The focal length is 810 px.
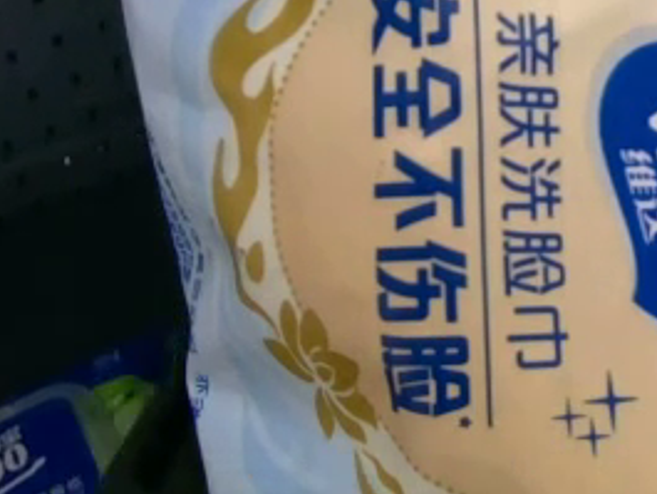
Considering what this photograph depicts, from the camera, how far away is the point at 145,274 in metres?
0.47

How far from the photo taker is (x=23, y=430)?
0.35 m

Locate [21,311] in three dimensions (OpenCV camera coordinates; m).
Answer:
(-0.164, 0.035, 0.463)

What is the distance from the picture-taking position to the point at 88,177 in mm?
497

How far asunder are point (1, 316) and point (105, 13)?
0.17 metres

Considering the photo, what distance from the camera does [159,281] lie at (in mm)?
465

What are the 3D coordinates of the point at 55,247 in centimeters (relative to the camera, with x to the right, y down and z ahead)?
(-15.4, 0.1, 48.9)

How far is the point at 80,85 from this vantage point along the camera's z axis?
45.4cm

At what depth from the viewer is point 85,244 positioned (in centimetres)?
48.8

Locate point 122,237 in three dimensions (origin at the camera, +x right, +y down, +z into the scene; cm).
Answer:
(-11.7, -0.5, 48.7)

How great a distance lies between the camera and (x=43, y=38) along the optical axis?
430 millimetres

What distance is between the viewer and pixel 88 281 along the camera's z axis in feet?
1.54

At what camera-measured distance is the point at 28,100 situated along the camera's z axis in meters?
0.45
